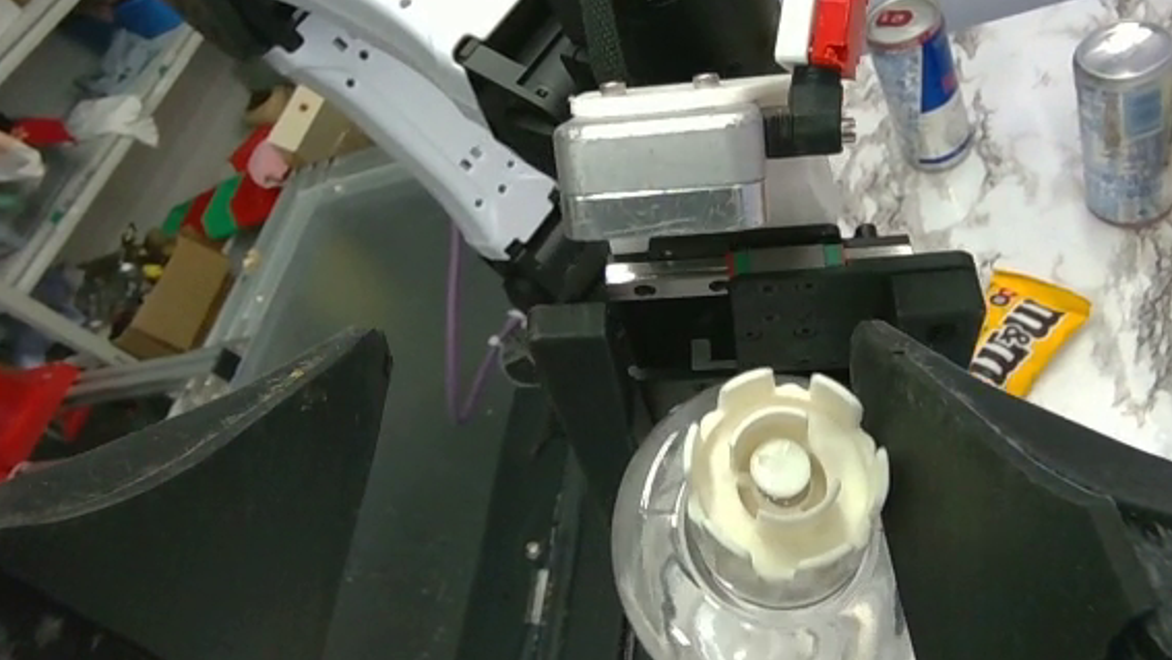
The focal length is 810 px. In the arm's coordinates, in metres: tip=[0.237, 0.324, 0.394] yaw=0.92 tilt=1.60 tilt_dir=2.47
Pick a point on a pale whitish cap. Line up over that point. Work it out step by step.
Pale whitish cap: at (784, 483)
Where the gripper would land: below the picture
Error right in the picture: about 0.028 m
Error up in the picture: about -0.034 m (measured parallel to the ground, though from here the point appears above the landing spot)
Picture right, in the arm's axes = (cos(yaw), sin(yaw)) = (cos(0.92), sin(0.92)) = (0.606, 0.796)
Picture up, in the arm's axes = (-sin(yaw), cos(yaw)) = (-0.796, 0.606)
Move = error right * picture right + error up * picture up = 0.028 * (0.606, 0.796) + (-0.034) * (-0.796, 0.606) = (0.044, 0.002) m
Goal = tip + move = (0.237, 0.324) + (0.044, 0.002) = (0.281, 0.326) m
Distance to move = sqrt(0.044^2 + 0.002^2) = 0.044 m
Lined up before the move (within 0.02 m)? 0.044 >= 0.02, so no
